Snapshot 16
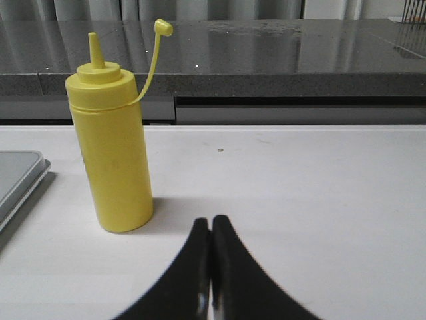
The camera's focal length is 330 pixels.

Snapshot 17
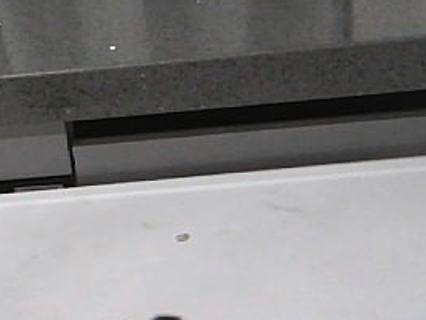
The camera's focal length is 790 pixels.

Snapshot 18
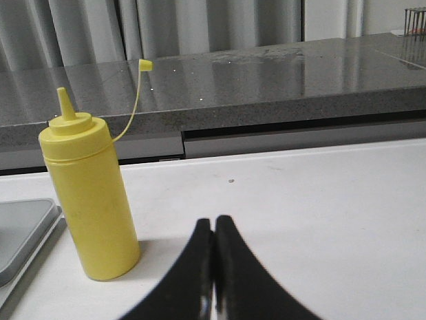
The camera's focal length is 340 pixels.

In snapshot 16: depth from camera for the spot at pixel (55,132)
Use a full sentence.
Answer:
From the lens, the spot at pixel (55,132) is about 577 millimetres away.
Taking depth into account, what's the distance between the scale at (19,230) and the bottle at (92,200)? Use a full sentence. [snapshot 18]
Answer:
A straight line from the scale at (19,230) to the bottle at (92,200) would be 147 millimetres long.
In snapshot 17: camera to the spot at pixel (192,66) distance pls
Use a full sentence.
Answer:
The spot at pixel (192,66) is at a depth of 564 millimetres.
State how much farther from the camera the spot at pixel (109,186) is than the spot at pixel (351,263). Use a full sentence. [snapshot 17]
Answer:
With the spot at pixel (351,263) set to zero depth, the spot at pixel (109,186) sits at 119 millimetres.
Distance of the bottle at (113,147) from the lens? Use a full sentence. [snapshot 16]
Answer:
The distance from the camera to the bottle at (113,147) is 301 millimetres.
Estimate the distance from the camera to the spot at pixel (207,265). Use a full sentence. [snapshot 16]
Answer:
From the lens, the spot at pixel (207,265) is about 84 millimetres away.
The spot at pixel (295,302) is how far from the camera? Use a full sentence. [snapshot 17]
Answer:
From the lens, the spot at pixel (295,302) is about 449 millimetres away.
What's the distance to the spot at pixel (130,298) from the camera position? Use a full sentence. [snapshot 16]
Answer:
The photo places the spot at pixel (130,298) at a depth of 287 millimetres.
